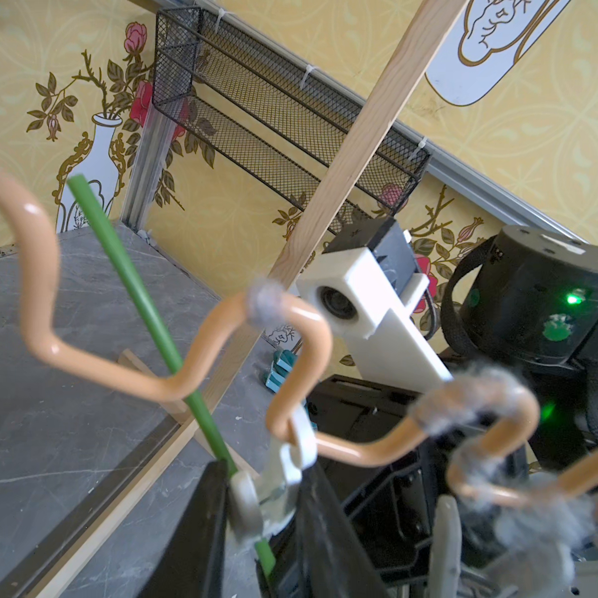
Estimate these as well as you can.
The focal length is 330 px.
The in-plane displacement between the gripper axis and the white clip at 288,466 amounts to 8 millimetres right and 13 millimetres up.
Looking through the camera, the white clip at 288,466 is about 84 millimetres away.
